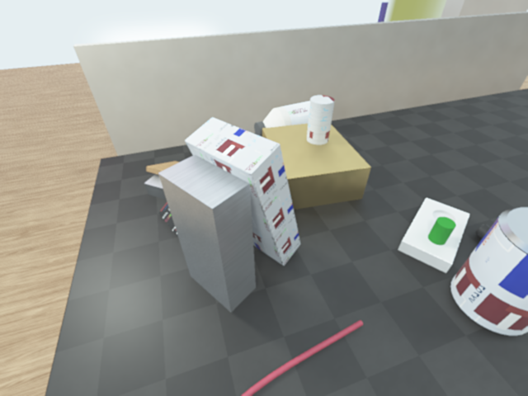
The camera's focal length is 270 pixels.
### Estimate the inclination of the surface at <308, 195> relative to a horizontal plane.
90°

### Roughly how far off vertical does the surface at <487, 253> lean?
0°

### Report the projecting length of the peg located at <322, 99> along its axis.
68 mm

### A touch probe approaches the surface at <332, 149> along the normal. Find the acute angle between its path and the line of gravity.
0°

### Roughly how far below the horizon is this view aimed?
40°

